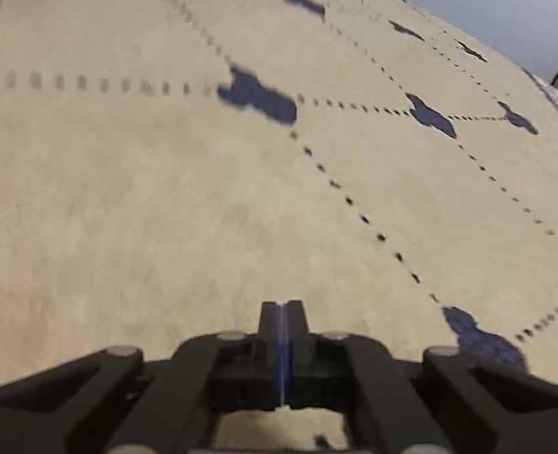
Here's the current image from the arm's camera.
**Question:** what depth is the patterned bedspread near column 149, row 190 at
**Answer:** 21.9 cm

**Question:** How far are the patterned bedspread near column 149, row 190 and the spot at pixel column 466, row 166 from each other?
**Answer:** 29.1 cm

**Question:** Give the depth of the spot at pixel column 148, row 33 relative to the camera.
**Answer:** 33.9 cm

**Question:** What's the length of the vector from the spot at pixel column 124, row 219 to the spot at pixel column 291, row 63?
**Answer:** 25.2 cm

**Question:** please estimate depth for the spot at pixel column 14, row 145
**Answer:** 20.1 cm

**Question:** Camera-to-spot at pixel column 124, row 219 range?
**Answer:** 19.9 cm

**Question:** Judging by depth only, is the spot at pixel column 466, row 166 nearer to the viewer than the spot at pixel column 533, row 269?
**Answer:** no

